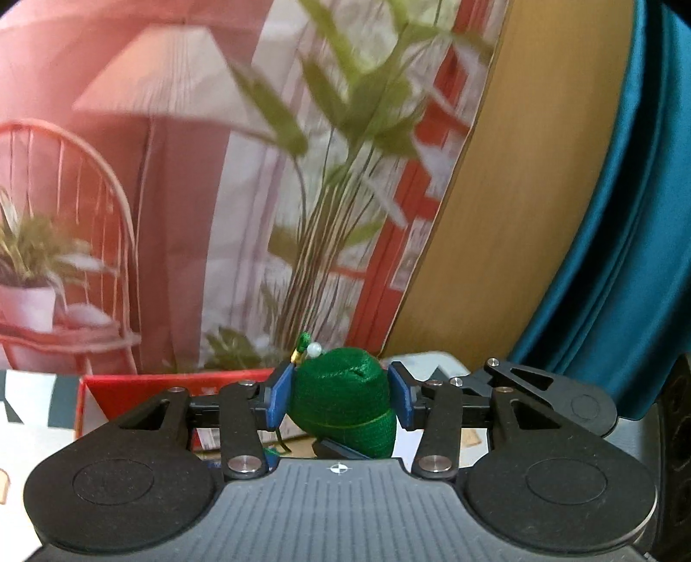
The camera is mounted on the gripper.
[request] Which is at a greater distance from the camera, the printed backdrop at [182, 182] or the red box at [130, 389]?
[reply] The printed backdrop.
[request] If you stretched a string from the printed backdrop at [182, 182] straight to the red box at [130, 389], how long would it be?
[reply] Approximately 27.4 centimeters.
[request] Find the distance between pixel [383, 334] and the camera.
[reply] Approximately 67.6 centimeters.
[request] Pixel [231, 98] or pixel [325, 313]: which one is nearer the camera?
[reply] Pixel [231, 98].
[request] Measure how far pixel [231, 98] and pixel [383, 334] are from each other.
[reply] Approximately 52.7 centimeters.
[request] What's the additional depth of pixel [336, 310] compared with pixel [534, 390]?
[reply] Approximately 47.0 centimeters.
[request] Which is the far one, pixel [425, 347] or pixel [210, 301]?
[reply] Pixel [425, 347].
